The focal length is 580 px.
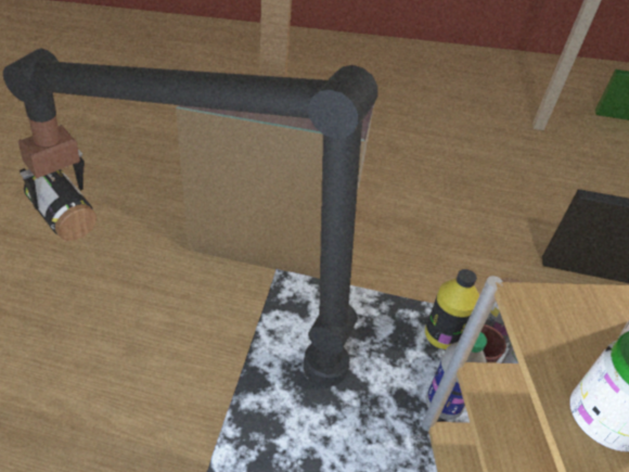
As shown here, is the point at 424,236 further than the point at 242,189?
Yes

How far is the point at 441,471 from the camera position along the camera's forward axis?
86.9cm

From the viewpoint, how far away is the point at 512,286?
27.24 inches

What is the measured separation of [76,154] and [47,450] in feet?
3.51

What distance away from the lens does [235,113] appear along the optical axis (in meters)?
1.78

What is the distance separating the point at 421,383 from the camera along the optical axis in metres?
0.99

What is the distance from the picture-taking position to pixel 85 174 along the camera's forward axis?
2.50m

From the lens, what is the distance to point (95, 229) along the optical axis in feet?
7.41

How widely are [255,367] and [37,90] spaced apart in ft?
1.82

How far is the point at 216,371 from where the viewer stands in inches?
72.85

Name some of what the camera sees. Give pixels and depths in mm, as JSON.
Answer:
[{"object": "bottle", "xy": [452, 309], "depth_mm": 973}]

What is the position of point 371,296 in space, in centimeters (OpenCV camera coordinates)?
(10.7, 11.6, 111.5)

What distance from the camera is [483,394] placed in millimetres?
778

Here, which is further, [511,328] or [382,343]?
[382,343]

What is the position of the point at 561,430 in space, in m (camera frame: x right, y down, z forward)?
(0.230, 0.182, 0.565)

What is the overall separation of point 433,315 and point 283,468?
364 mm

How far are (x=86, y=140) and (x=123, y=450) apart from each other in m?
1.60

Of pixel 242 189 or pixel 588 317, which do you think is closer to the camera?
pixel 588 317
